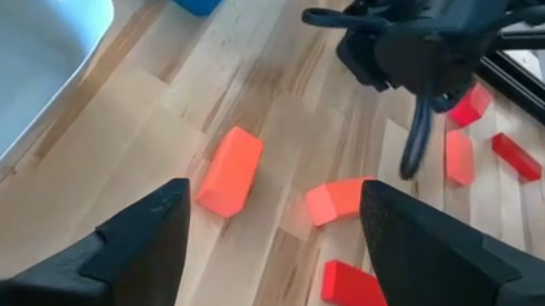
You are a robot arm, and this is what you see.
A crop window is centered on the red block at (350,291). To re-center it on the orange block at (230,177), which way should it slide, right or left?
left
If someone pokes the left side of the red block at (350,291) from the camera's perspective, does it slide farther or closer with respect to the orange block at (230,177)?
farther
